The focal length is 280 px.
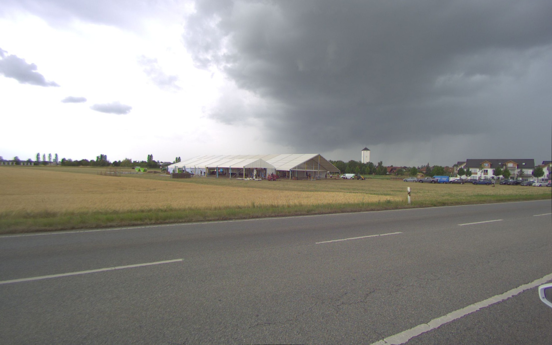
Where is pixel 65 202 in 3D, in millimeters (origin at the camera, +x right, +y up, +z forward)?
(-8979, -1117, 11953)

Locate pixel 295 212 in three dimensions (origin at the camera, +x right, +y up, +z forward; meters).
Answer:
(0.67, -1.45, 11.15)

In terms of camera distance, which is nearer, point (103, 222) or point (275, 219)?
point (103, 222)

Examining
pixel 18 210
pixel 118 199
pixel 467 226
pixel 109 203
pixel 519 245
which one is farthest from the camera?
pixel 118 199

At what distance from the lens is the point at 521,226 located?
8.77 metres

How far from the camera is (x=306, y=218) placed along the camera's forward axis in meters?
9.77

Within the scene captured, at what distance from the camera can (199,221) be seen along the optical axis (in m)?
8.62

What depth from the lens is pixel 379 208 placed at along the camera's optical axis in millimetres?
13270

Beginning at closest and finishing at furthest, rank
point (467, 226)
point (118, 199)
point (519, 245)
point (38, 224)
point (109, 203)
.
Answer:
point (519, 245)
point (38, 224)
point (467, 226)
point (109, 203)
point (118, 199)

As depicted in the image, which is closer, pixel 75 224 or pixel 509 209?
pixel 75 224

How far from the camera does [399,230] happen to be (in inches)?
307

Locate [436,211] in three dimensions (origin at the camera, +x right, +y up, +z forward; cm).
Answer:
(692, -154, 1234)

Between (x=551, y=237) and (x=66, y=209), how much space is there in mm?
15269

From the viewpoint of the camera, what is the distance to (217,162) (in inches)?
3004

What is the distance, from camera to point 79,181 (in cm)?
3147

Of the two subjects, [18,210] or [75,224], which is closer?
[75,224]

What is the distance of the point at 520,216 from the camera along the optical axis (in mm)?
11062

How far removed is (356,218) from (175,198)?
9967mm

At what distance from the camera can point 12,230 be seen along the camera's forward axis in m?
7.07

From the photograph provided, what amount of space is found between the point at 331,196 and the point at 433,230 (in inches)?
467

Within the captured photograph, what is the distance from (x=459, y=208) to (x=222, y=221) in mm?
11820

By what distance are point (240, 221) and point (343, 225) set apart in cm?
318

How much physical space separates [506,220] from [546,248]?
4.49 m
